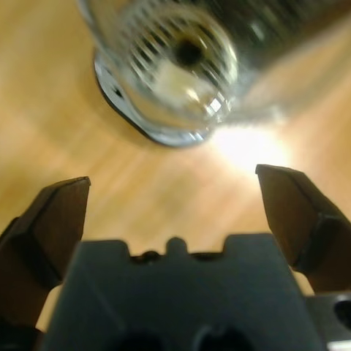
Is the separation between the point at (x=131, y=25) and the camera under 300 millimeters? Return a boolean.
True
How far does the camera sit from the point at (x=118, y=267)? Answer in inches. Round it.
2 inches.
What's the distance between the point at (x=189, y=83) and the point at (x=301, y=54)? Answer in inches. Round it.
4 inches.
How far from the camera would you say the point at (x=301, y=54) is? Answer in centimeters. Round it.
17 centimeters.
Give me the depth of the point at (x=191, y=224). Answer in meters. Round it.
0.17 meters.
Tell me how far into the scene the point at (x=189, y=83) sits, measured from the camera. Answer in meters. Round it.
0.13 meters.
